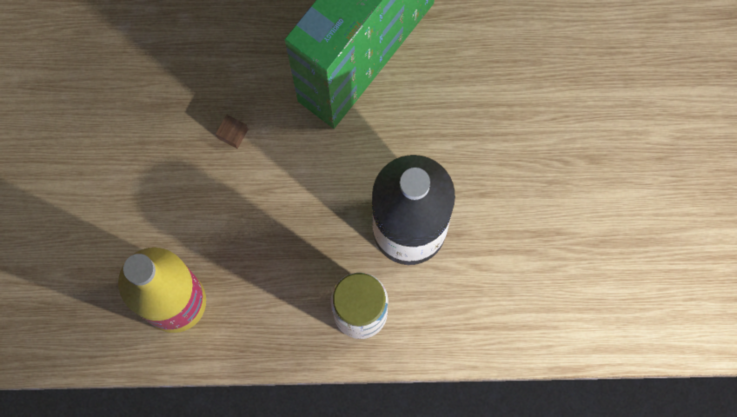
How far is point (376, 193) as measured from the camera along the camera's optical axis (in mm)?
1760

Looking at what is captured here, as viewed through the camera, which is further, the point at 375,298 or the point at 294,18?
the point at 294,18

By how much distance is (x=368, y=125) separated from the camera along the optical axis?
6.625ft

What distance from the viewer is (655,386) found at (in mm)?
2593

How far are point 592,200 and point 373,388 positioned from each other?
70.8 centimetres

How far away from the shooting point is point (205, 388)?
2.596 meters

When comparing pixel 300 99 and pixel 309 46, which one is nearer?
pixel 309 46

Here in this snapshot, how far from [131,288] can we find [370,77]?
421 mm

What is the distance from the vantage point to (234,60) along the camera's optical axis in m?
2.033

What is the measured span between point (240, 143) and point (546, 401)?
81.0 cm

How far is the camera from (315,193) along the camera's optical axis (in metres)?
2.006

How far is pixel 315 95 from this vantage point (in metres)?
1.908

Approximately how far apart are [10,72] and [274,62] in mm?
319

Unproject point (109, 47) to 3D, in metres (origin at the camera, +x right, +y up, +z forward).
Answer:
(-0.314, 0.196, 2.037)

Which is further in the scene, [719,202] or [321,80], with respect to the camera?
[719,202]

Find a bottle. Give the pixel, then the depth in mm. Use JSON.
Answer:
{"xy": [162, 289], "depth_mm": 1759}

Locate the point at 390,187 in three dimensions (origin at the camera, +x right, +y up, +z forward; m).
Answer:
(0.023, 0.022, 1.734)

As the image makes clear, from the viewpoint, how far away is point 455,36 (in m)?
2.036
